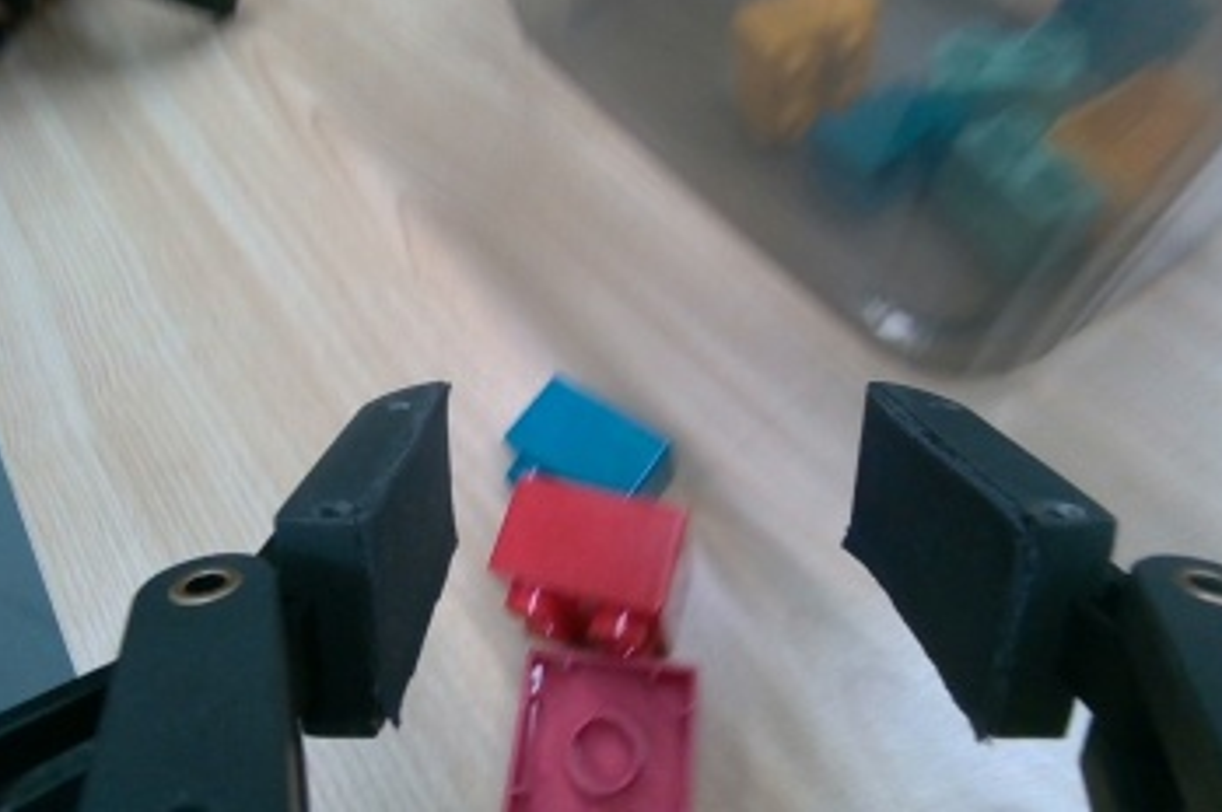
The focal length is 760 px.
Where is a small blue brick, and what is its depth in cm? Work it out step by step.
Location: (589, 439)
Edges: (509, 428), (667, 439)
Span in the image = √((667 − 509)² + (439 − 428)²) = 158 px
Real span ≈ 3.4 cm
Depth = focal length × real span ÷ span in the image = 760 × 3.4 ÷ 158 = 16.4 cm
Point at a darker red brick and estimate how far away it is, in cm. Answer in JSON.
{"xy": [607, 747], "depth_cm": 13.4}
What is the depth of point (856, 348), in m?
0.179
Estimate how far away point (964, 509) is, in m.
0.080
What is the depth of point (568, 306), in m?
0.197
